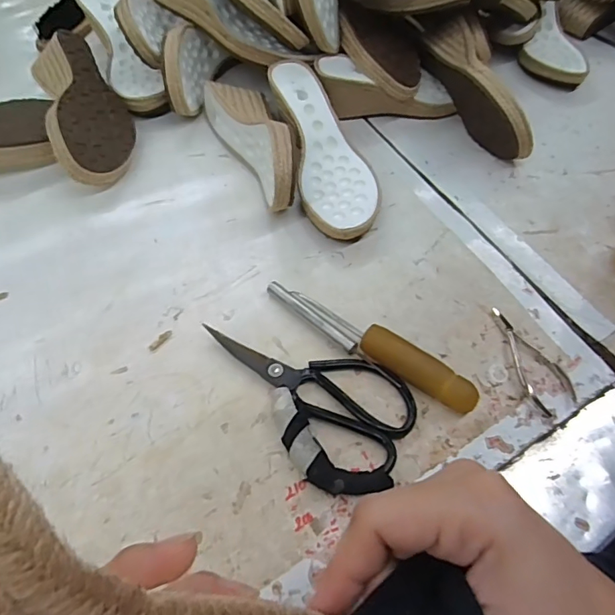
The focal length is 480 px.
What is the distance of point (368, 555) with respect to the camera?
0.544ft

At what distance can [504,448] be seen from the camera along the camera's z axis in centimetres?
37.2

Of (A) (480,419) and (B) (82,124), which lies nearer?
(A) (480,419)

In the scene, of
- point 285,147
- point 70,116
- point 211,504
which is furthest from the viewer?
point 70,116

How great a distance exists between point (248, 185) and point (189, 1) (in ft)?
0.77

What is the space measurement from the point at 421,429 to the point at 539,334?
0.488 feet

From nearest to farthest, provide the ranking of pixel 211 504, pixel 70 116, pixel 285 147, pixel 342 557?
pixel 342 557 → pixel 211 504 → pixel 285 147 → pixel 70 116

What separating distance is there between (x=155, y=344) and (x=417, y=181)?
330 mm

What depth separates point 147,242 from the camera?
0.50 metres

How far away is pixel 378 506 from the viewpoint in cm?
16.6

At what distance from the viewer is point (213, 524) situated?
0.35 meters

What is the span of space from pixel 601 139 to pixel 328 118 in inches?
13.70

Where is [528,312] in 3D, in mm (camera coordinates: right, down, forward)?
(212, 5, 436)

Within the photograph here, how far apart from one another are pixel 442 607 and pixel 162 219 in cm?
44.8

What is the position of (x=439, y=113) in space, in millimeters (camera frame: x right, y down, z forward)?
(172, -250, 582)

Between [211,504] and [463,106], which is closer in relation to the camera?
[211,504]

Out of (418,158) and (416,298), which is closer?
(416,298)

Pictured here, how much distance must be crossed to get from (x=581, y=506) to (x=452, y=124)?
44.8cm

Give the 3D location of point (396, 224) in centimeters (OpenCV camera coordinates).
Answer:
(9.7, -9.0, 49.9)

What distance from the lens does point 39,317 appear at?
456 millimetres

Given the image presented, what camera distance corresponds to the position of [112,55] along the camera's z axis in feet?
2.07

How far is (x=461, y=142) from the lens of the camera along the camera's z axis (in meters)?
0.57

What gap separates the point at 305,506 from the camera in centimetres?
35.6
